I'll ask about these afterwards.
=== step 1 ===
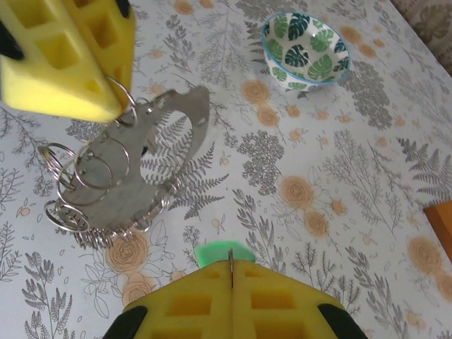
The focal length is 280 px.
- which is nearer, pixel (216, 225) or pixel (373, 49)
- Pixel (216, 225)
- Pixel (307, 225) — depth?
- 311mm
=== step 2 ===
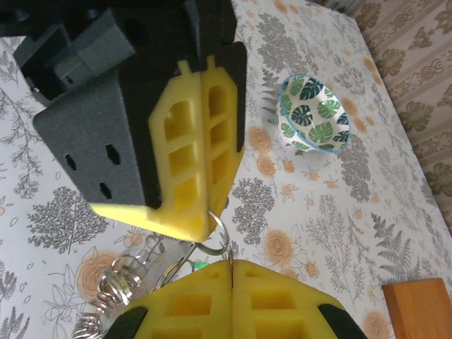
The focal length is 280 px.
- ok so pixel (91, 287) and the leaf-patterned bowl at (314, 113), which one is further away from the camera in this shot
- The leaf-patterned bowl at (314, 113)
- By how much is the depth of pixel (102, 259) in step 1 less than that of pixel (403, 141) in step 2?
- 307mm
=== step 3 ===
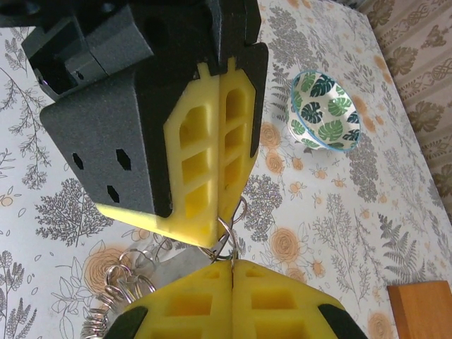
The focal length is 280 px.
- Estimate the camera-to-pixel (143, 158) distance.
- 60mm
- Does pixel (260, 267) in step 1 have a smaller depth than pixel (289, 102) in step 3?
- Yes
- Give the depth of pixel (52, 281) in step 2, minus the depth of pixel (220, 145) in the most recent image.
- 144mm
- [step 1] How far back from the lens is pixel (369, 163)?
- 367mm
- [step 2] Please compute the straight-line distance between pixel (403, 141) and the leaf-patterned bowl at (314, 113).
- 261mm
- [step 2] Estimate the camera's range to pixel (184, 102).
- 77mm
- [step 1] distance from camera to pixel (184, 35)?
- 389mm
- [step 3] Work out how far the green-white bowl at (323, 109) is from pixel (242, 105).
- 371mm
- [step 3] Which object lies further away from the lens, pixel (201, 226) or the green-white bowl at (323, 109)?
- The green-white bowl at (323, 109)
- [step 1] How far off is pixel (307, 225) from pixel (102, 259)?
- 216mm
